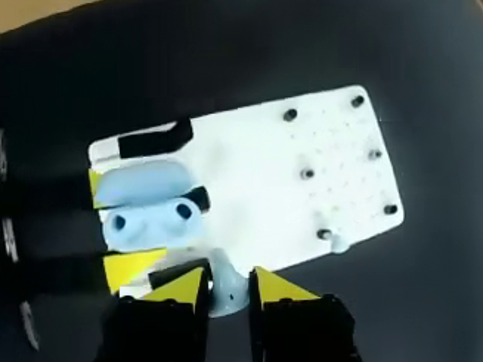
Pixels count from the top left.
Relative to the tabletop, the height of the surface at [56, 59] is zero centimetres.
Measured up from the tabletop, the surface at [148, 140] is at three centimetres.
